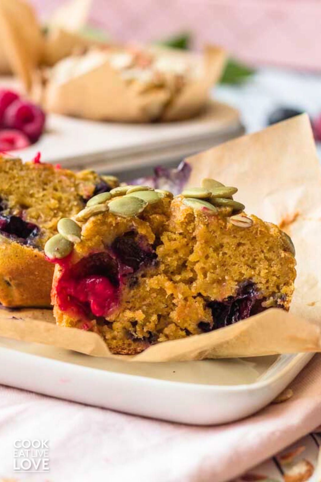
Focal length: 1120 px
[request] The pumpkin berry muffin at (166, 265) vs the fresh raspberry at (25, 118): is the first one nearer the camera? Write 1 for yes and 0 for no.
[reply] 1
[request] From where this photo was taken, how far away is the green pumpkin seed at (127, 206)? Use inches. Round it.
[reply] Roughly 13 in
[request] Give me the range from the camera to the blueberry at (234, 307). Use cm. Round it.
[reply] Roughly 33 cm
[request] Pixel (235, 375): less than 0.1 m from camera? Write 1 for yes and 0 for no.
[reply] 0
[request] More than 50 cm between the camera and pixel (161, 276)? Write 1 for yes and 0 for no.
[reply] 0
